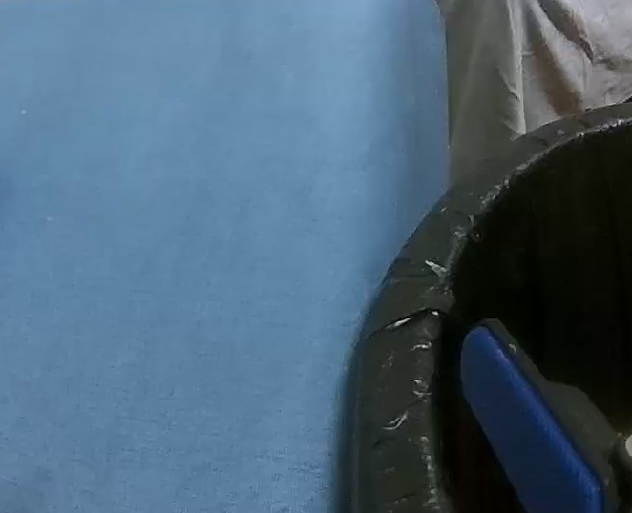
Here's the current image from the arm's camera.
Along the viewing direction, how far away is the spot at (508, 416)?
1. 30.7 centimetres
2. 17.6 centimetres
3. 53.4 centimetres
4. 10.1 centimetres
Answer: 4. 10.1 centimetres
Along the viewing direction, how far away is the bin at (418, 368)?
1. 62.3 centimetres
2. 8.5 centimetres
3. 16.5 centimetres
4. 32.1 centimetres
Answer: 3. 16.5 centimetres
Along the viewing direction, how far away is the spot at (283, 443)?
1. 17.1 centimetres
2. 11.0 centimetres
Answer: 1. 17.1 centimetres
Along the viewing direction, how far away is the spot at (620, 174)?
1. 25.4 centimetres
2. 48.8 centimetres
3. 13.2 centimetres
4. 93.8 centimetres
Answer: 1. 25.4 centimetres
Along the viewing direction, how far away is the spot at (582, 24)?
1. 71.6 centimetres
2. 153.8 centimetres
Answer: 1. 71.6 centimetres
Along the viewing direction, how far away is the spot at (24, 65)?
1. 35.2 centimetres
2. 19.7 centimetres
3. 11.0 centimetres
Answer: 1. 35.2 centimetres
